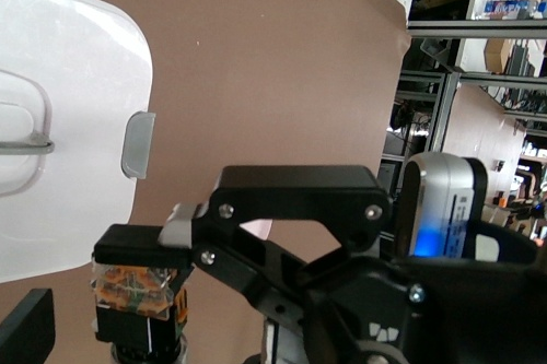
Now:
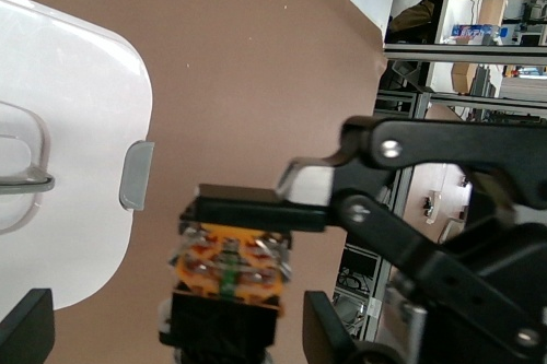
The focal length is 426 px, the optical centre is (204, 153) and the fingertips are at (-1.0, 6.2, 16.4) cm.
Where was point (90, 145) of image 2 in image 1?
[90, 114]
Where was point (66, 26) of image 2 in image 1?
out of view
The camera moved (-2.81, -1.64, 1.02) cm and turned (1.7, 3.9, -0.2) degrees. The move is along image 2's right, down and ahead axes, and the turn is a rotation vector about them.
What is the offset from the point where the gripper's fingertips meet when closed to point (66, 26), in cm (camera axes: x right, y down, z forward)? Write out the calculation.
Same point in image 1: out of view, so can't triangulate
Depth ≈ 31.4 cm
Right of the camera = (x - centre x) * depth / focal length = (66 - 204) * 31.4 / 426 = -10.2 cm
Down from the camera = (y - centre y) * depth / focal length = (26 - 153) * 31.4 / 426 = -9.4 cm
Offset = (right, down, depth) - fingertips = (-10.2, -9.4, 31.4) - (-1.0, 6.2, 16.4) = (-9.2, -15.6, 15.0) cm
Between the fingers? no
